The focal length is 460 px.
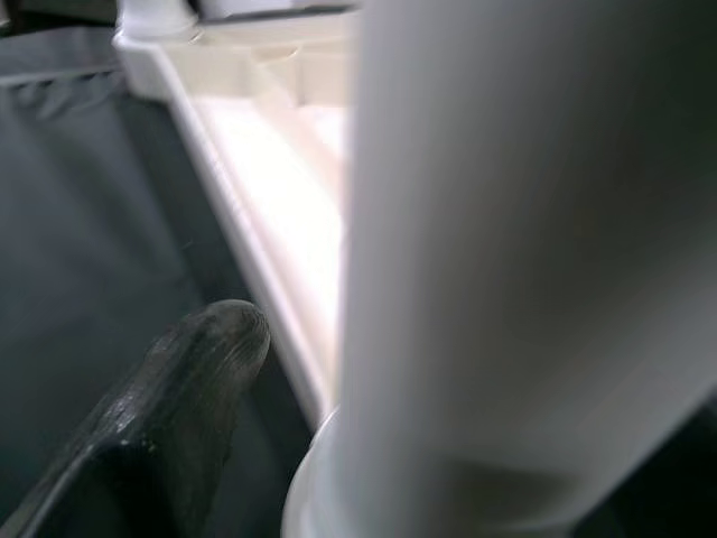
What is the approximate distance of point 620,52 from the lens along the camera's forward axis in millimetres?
51

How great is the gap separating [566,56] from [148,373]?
0.237 feet

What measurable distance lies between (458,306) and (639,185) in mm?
56

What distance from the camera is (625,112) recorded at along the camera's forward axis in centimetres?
9.7

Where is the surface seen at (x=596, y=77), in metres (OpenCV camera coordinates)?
(0.029, -0.022, 0.054)

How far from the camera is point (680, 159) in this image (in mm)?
98

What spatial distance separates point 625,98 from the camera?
0.178 feet

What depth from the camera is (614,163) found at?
0.10 meters

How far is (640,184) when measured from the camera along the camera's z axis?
0.337 feet

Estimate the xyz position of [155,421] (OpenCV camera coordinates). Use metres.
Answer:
(-0.028, 0.022, 0.062)

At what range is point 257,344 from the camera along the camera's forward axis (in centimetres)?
9.4

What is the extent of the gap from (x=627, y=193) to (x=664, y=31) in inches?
2.50

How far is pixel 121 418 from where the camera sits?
2.39 inches

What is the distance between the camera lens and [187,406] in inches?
2.63

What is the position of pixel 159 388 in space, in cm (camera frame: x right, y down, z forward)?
(-2.9, 1.8, 6.5)

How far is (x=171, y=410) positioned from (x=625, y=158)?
4.12 inches
